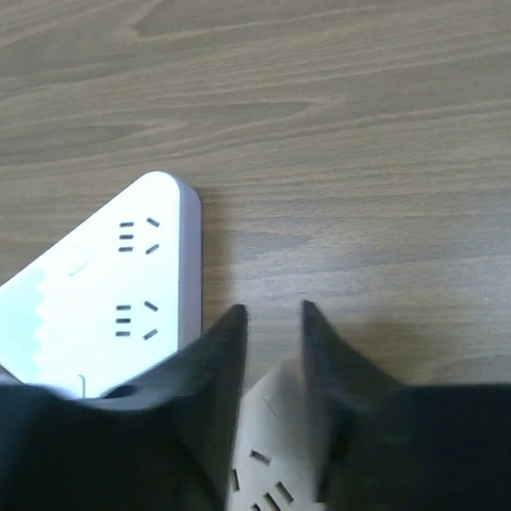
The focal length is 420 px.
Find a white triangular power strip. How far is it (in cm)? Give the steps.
Pixel: (105, 306)
Edges: (16, 376), (200, 232)
Size in the image = √((200 - 16)² + (376 - 232)²) = 234 px
Actual size ≈ 11.7 cm
Distance = focal length · actual size / size in the image = 420 · 11.7 / 234 = 21.0 cm
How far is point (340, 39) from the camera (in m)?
0.223
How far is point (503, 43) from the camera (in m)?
0.195
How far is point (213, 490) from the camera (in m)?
0.088
